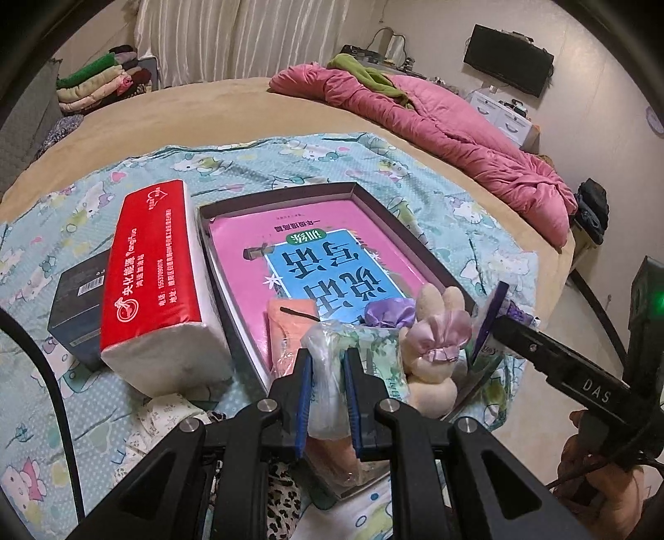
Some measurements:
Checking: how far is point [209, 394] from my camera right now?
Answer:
172 millimeters.
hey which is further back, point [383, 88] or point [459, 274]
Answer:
Point [383, 88].
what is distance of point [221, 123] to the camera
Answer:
514 millimeters.
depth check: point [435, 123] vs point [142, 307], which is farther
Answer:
Point [435, 123].
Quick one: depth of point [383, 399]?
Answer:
83 millimeters.
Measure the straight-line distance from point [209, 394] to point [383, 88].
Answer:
1079 millimeters.
